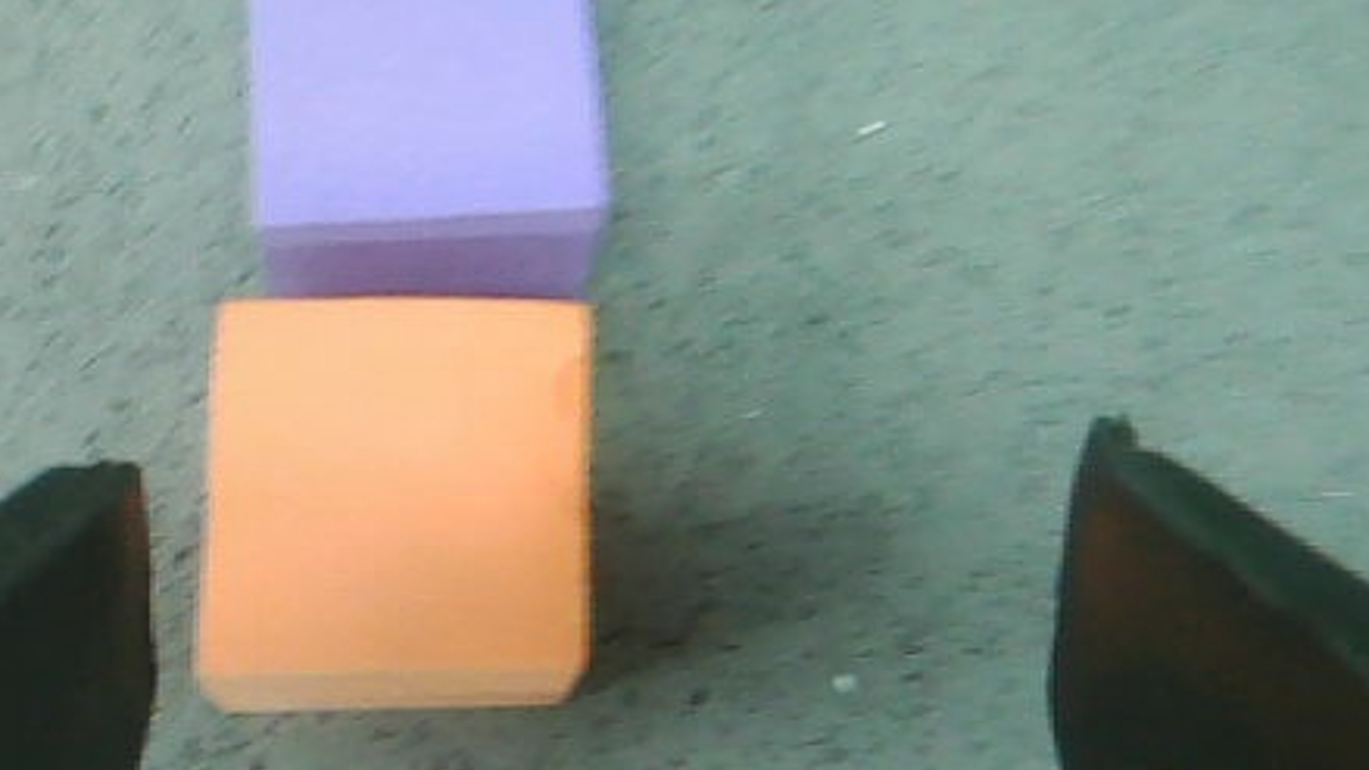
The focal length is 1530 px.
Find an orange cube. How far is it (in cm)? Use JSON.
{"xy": [400, 441], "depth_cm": 24.6}
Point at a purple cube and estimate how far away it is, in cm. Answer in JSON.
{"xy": [428, 107], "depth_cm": 26.8}
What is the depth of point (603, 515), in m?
0.30
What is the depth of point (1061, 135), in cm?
34.8
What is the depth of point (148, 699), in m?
0.11
